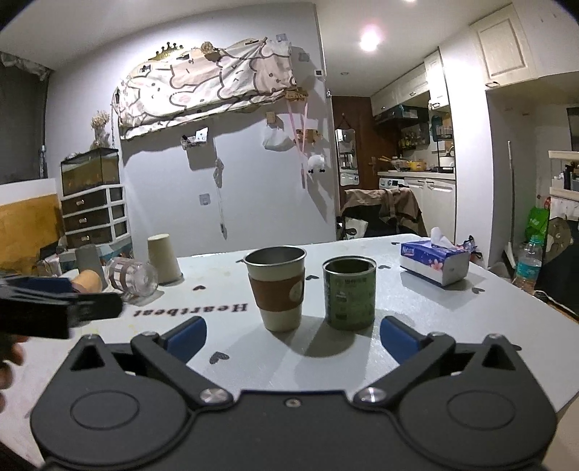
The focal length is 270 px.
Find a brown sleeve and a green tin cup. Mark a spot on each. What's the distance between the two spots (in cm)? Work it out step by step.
Brown sleeve: pixel (277, 290), depth ≈ 33.1 cm
Green tin cup: pixel (349, 293), depth ≈ 32.8 cm
Offset in the image plane ≈ 9.0 cm
Depth offset = 33.1 - 32.8 = 0.3 cm
Distance = √(offset in the image plane² + depth offset²) = √(9.0² + 0.3²) = 9.0 cm
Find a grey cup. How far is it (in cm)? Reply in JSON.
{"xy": [88, 260], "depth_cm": 50.4}
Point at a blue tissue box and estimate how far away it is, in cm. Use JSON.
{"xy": [436, 259], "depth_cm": 41.8}
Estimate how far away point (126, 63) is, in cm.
101.2
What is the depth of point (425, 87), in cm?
187.5
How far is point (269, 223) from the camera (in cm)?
134.2
